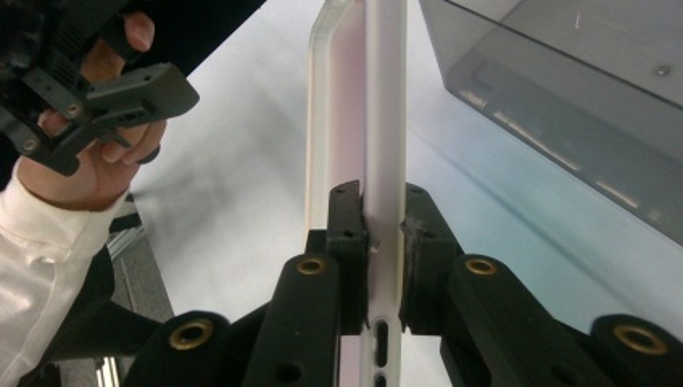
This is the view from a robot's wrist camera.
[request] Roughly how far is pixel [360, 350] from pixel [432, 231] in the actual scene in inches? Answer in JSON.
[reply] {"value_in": 1.4}
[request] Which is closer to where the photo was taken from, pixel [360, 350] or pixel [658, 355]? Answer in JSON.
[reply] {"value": "pixel [658, 355]"}
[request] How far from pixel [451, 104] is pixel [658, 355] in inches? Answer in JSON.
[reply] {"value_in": 9.2}
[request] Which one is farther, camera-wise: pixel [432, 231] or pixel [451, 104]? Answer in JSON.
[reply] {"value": "pixel [451, 104]"}
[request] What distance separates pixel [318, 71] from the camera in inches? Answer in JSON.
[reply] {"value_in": 7.6}
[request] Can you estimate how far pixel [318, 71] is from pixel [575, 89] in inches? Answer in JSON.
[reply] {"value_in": 4.9}
